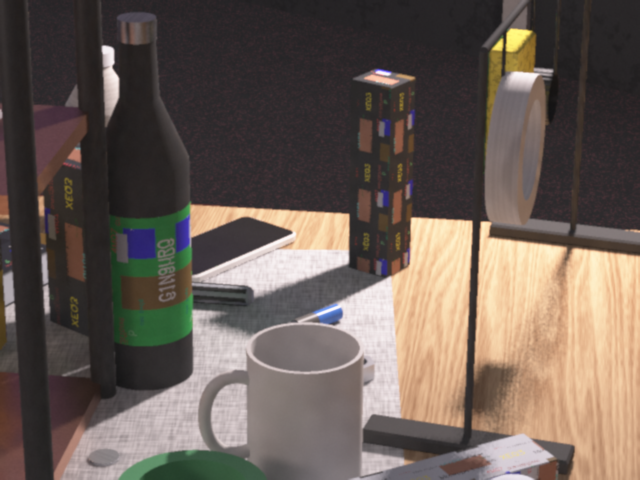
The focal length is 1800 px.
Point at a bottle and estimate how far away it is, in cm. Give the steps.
Position in the image: (148, 222)
Opposite edges: (142, 12), (157, 389)
Size in the image = √((157 − 142)² + (389 − 12)²) = 377 px
Physical size ≈ 30.6 cm
Distance from the camera = focal length × physical size ÷ size in the image = 1800 × 30.6 ÷ 377 = 146.1 cm
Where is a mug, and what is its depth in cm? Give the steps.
Position in the image: (297, 405)
Opposite edges: (199, 401), (362, 401)
Size in the image = 362 − 199 = 163 px
Physical size ≈ 11.7 cm
Distance from the camera = focal length × physical size ÷ size in the image = 1800 × 11.7 ÷ 163 = 129.2 cm
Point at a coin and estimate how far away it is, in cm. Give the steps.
Position in the image: (104, 457)
Opposite edges: (89, 457), (119, 457)
Size in the image = 119 − 89 = 30 px
Physical size ≈ 2.3 cm
Distance from the camera = focal length × physical size ÷ size in the image = 1800 × 2.3 ÷ 30 = 138.0 cm
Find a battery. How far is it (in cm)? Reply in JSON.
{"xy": [322, 316], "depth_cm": 157.0}
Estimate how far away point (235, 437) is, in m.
1.39
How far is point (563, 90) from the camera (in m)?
4.95
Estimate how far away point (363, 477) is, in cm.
125.7
